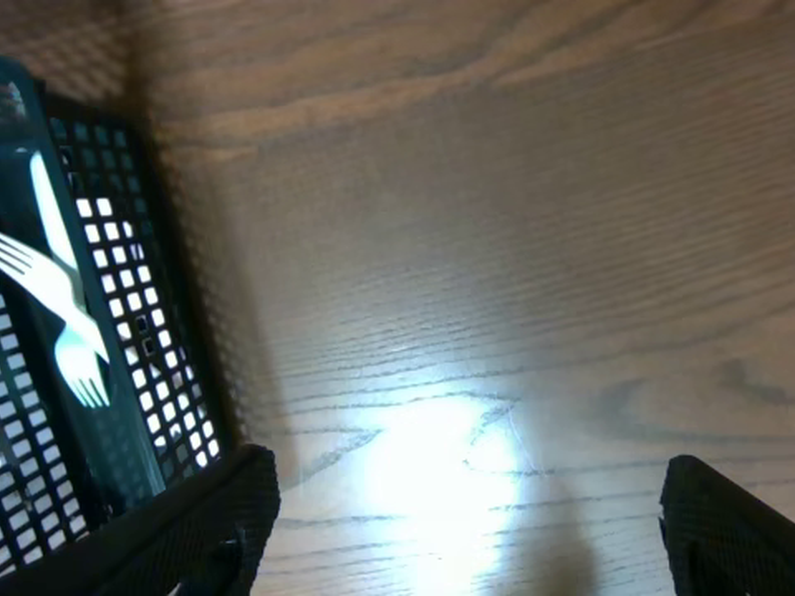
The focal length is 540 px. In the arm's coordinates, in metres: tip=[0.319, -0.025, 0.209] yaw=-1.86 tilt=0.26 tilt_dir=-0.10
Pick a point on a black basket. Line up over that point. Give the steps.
Black basket: pixel (9, 431)
Going straight down, the gripper lands at: (487, 290)
Gap right in the picture ≈ -0.275 m
Gap up in the picture ≈ -0.080 m
Picture right, in the arm's axes = (cos(yaw), sin(yaw)) = (cos(-1.86), sin(-1.86)) = (-0.285, -0.958)
Picture up, in the arm's axes = (-sin(yaw), cos(yaw)) = (0.958, -0.285)
Move = gap right · picture right + gap up · picture up = -0.275 · (-0.285, -0.958) + (-0.080) · (0.958, -0.285) = (0.002, 0.286) m
New position = tip + move = (0.319, -0.025) + (0.002, 0.286) = (0.321, 0.261) m
Length of the move = √(0.002² + 0.286²) = 0.286 m
Already lined up (within 0.02 m)? 0.286 ≥ 0.02, so no
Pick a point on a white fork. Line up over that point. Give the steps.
White fork: pixel (52, 285)
Going straight down, the gripper lands at: (487, 290)
Gap right in the picture ≈ -0.256 m
Gap up in the picture ≈ 0.003 m
Picture right, in the arm's axes = (cos(yaw), sin(yaw)) = (cos(-1.86), sin(-1.86)) = (-0.285, -0.958)
Picture up, in the arm's axes = (-sin(yaw), cos(yaw)) = (0.958, -0.285)
Move = gap right · picture right + gap up · picture up = -0.256 · (-0.285, -0.958) + 0.003 · (0.958, -0.285) = (0.076, 0.244) m
New position = tip + move = (0.319, -0.025) + (0.076, 0.244) = (0.395, 0.219) m
Length of the move = √(0.076² + 0.244²) = 0.256 m
Already lined up (within 0.02 m)? 0.256 ≥ 0.02, so no
